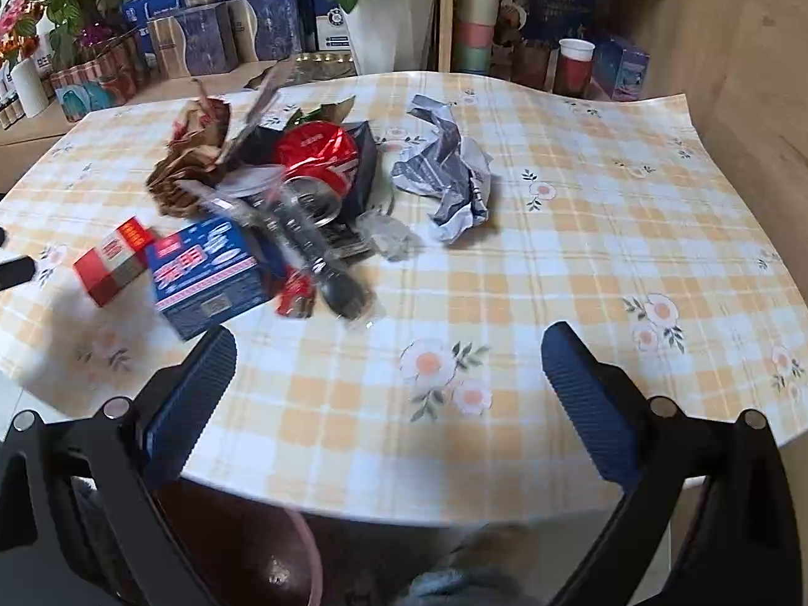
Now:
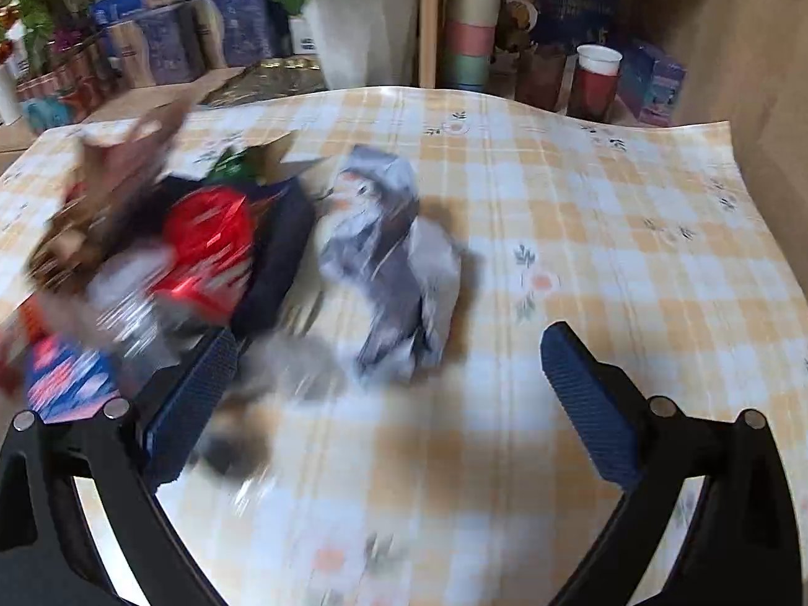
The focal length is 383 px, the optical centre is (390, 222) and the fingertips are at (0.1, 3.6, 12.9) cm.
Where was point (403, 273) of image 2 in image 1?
[457, 168]
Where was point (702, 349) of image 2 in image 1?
[665, 238]
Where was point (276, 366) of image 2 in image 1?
[373, 232]
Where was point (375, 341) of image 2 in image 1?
[447, 204]
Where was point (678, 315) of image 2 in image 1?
[644, 215]
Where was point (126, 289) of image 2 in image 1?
[254, 186]
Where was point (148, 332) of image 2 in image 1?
[289, 203]
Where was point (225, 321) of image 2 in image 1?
[341, 200]
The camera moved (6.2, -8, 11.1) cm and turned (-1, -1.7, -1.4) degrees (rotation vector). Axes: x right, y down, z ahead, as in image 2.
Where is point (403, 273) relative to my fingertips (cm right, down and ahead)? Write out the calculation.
In image 1: (457, 168)
Lens distortion: small
Corrected for the turn = (457, 168) rotated by (1, 1.7, 1.4) degrees = (470, 163)
Shift in y = 163 − 273 = -110 px
Pixels from centre = 163 − 222 = -59 px
Depth = (focal length × move down − pixels from centre × move ahead) / shift = (383 × (-8) − (-59) × 11.1) / (-110) = (-3064 − (-654.9)) / (-110) = -2409.1 / (-110) = 21.9 cm
Right of the camera = (x − centre x) × depth / focal length = (403 − 390) × 21.9 / 383 = 0.7 cm
Down from the camera = (y − centre y) × depth / focal length = (273 − 222) × 21.9 / 383 = 2.9 cm
Offset = (right, down, depth) − fingertips = (0.7, 2.9, 21.9) − (0.1, 3.6, 12.9) = (0.6, -0.7, 9.0) cm
Between the fingers? no
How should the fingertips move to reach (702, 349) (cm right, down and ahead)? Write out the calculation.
In image 1: (665, 238)
Lens distortion: too large to triangulate
Depth by eye ≈ 21.0 cm
Right of the camera ≈ 24.2 cm
Down from the camera ≈ 9.8 cm
Offset = (right, down, depth) − fingertips = (24.2, 9.8, 21.0) − (0.1, 3.6, 12.9) = (24.1, 6.2, 8.1) cm
Between the fingers? no
